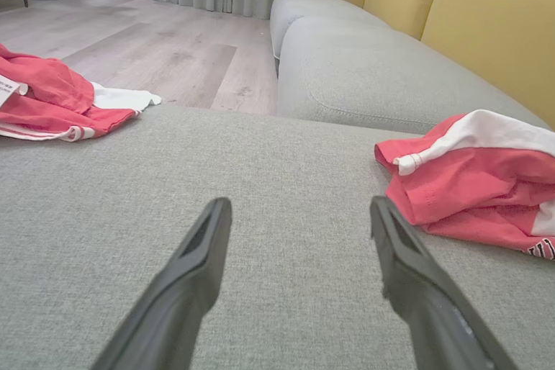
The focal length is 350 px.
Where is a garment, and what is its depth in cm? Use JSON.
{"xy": [500, 193], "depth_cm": 26.3}
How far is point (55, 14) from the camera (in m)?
2.26
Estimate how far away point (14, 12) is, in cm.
216.1
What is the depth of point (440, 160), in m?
0.27
